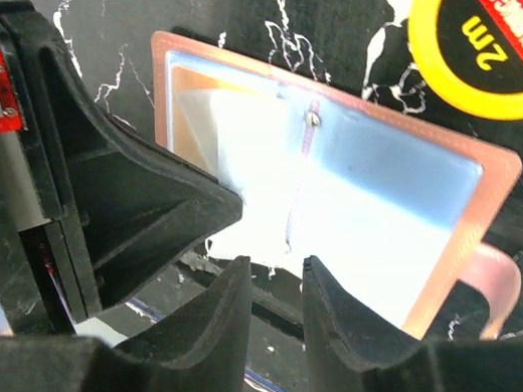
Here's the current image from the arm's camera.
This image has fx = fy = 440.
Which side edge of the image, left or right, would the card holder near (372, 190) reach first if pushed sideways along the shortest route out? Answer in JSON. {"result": "right"}
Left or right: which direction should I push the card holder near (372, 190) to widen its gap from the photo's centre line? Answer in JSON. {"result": "right"}
